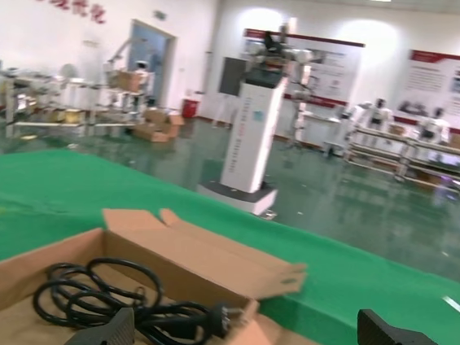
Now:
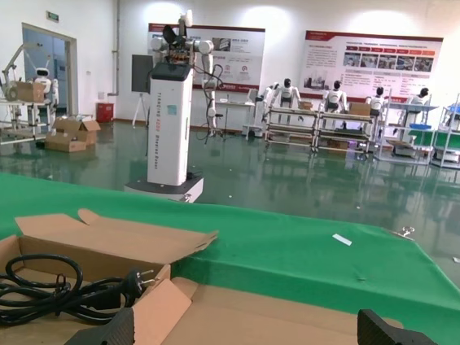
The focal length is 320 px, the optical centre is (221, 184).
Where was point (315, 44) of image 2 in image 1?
[420, 65]
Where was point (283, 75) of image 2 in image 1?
[377, 94]
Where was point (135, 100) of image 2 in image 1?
[219, 101]
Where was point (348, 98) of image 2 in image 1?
[451, 129]
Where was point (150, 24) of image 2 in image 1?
[246, 30]
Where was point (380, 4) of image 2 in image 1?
out of view
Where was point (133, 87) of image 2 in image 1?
[220, 88]
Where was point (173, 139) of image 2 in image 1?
[253, 146]
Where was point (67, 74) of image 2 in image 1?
[162, 69]
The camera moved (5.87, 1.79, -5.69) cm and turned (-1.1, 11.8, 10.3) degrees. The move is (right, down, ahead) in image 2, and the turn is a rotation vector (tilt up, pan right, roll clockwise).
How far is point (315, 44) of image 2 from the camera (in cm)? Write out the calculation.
Same point in image 1: (420, 65)
Lens distortion: small
Without the rotation = (420, 65) rotated by (1.1, -11.8, -10.3) degrees = (317, 44)
Disparity in x = 317 - 315 = 2 px, too small to triangulate
Depth by eye ≈ 609.5 cm
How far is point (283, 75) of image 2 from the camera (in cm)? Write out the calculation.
Same point in image 1: (377, 94)
Lens distortion: small
Without the rotation = (377, 94) rotated by (1.1, -11.8, -10.3) degrees = (285, 75)
Disparity in x = 285 - 283 = 2 px, too small to triangulate
Depth by eye ≈ 631.8 cm
